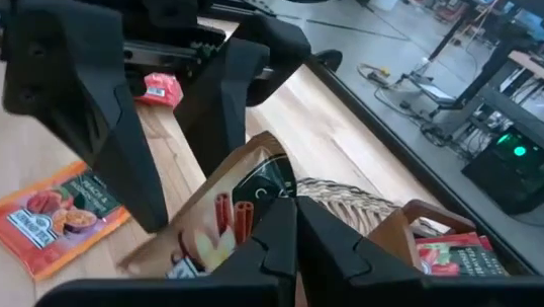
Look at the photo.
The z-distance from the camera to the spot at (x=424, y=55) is 3.83 m.
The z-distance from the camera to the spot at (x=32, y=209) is 0.22 m.
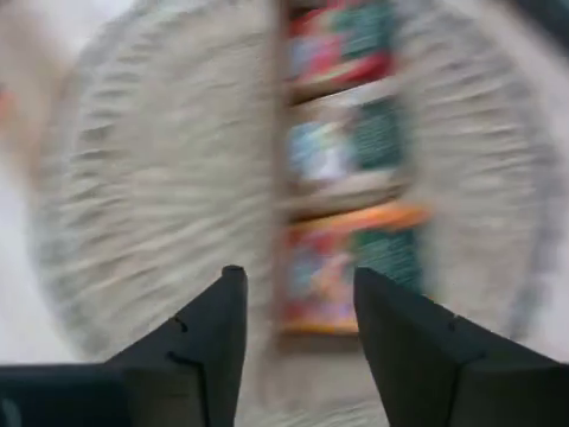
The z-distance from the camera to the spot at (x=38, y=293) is 0.25 m.
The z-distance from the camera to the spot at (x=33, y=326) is 0.25 m.
